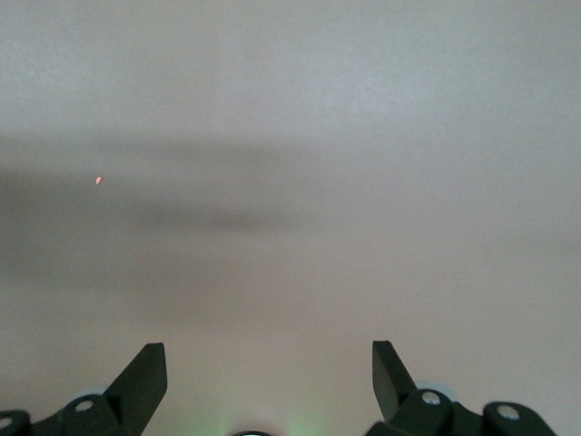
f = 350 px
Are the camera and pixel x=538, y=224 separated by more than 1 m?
nope

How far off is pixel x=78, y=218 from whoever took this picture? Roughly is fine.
It's roughly 0.57 m from the lens.

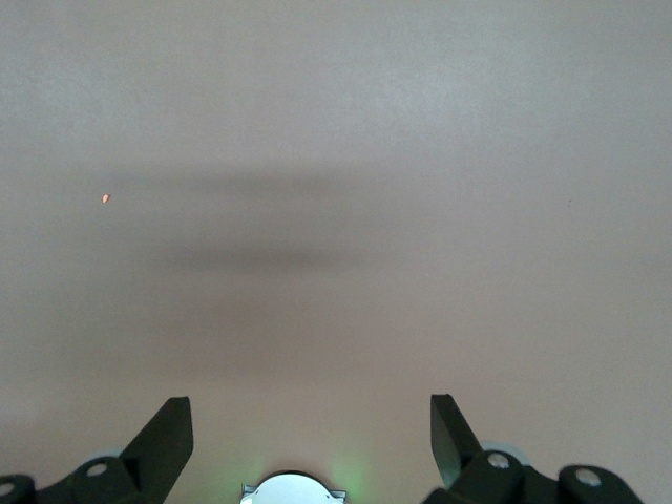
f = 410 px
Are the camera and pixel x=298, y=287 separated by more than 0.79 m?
nope

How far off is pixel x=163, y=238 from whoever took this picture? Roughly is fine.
It's roughly 0.60 m from the lens.

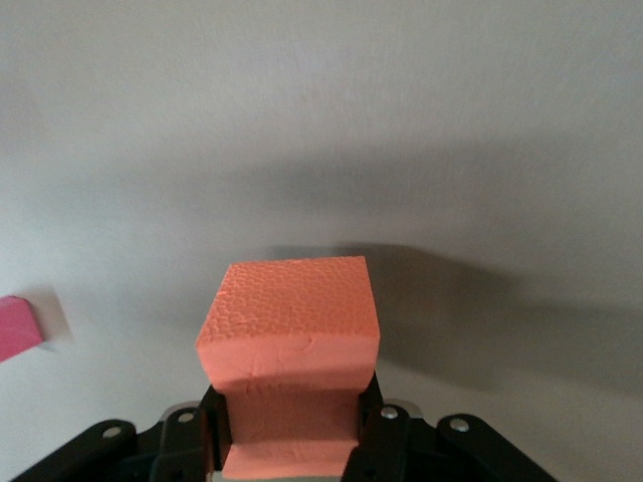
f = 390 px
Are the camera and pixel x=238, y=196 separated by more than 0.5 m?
nope

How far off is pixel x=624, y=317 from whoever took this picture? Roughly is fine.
It's roughly 0.16 m from the lens.

